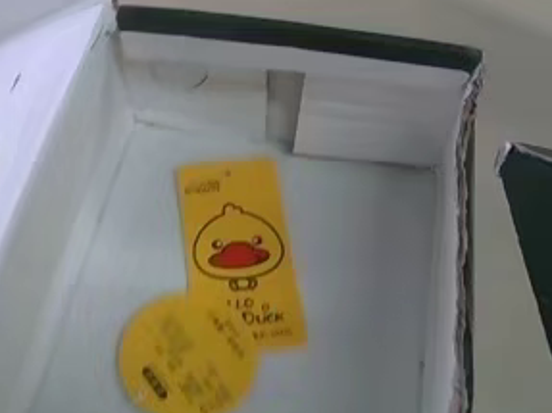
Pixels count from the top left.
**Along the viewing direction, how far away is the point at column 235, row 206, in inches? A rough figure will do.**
11 inches.

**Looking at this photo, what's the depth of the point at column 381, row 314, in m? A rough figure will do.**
0.26 meters.

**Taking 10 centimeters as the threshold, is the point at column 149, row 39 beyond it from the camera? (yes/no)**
Yes.

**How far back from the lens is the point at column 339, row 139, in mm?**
278 millimeters.

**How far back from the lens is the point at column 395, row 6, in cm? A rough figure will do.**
33 centimeters.

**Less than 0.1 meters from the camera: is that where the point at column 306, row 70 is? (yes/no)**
No.

